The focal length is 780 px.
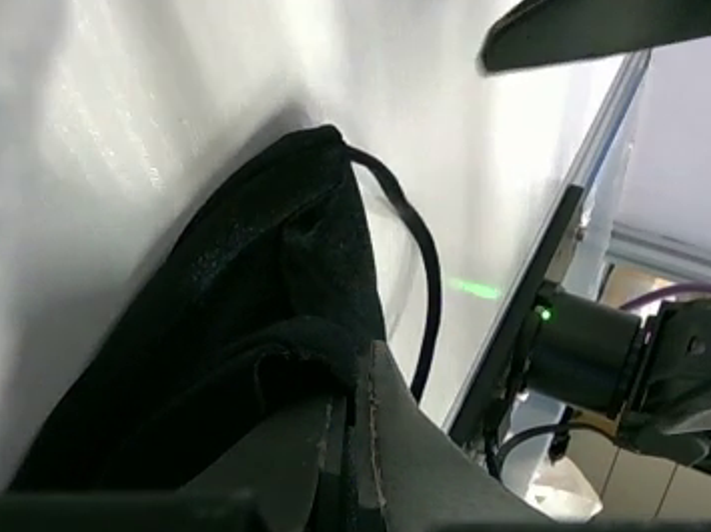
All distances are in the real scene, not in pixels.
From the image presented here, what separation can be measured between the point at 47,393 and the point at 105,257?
2.1 cm

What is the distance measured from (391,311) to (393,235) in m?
0.031

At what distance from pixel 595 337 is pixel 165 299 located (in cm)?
35.5

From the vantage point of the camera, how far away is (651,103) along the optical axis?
2.273 feet

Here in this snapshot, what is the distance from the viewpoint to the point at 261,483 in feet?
0.268

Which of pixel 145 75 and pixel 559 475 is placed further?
pixel 559 475

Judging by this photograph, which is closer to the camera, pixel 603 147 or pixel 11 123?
pixel 11 123

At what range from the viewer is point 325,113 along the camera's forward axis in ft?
0.529

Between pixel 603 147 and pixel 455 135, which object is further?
pixel 603 147

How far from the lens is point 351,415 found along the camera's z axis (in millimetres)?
107

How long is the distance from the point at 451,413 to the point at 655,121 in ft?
1.434

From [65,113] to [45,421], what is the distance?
4.6cm

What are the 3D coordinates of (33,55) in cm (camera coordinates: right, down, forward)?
(-3.7, -2.5, 9.0)

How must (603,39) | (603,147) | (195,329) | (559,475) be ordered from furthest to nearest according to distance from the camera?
(559,475), (603,147), (603,39), (195,329)

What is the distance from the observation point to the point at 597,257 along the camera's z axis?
0.732 metres

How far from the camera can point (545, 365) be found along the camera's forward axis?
1.470ft

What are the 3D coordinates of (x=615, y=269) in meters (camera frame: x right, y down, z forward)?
(0.273, 0.003, 0.825)

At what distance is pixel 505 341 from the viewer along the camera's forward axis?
432 millimetres

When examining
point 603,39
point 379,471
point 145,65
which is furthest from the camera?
point 603,39

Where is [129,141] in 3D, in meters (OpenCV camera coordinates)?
(-0.032, -0.018, 0.110)

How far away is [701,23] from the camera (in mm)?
203

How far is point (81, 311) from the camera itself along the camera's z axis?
0.113 meters

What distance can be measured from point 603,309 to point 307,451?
1.296 ft
